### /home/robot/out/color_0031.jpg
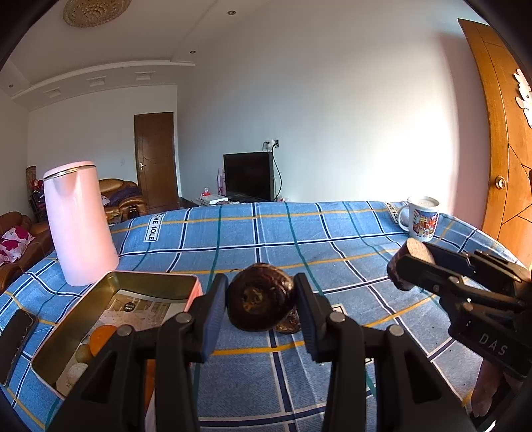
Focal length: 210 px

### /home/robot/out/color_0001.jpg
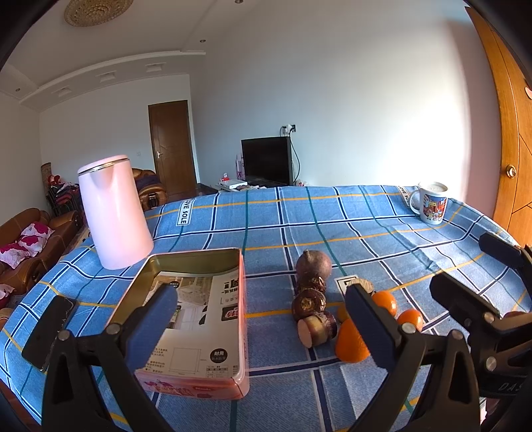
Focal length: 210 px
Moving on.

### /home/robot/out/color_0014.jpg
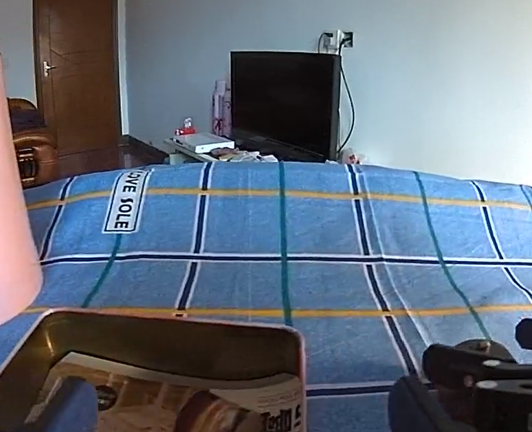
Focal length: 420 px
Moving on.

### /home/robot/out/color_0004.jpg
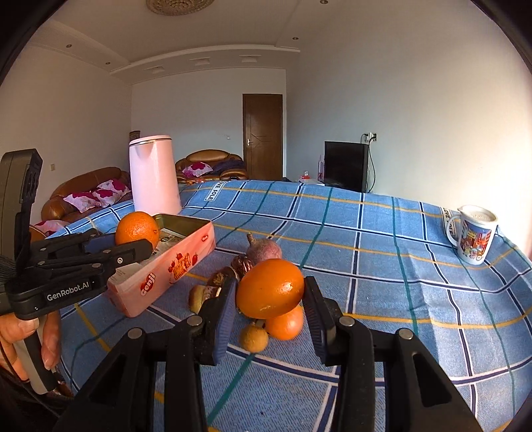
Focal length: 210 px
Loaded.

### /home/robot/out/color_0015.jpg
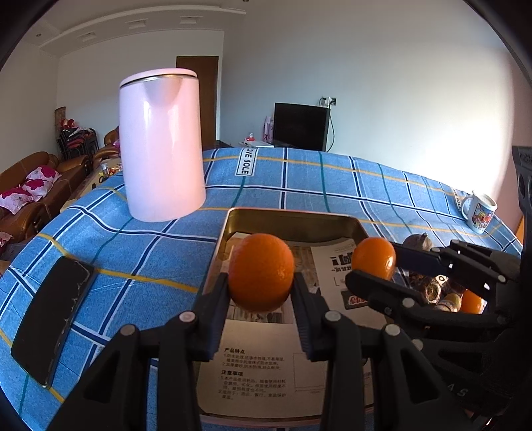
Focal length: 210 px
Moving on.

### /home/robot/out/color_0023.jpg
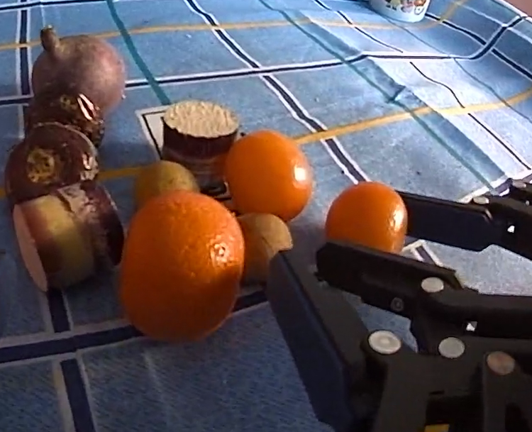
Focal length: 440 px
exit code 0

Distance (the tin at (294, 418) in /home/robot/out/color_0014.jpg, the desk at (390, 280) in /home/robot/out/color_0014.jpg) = 191 mm.
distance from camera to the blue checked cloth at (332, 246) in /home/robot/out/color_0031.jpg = 397 mm.
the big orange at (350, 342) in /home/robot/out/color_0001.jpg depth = 145 mm.
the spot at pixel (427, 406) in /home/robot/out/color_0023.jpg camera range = 75 mm.
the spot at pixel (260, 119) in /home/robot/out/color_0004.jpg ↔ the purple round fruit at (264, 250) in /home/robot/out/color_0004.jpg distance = 4542 mm.
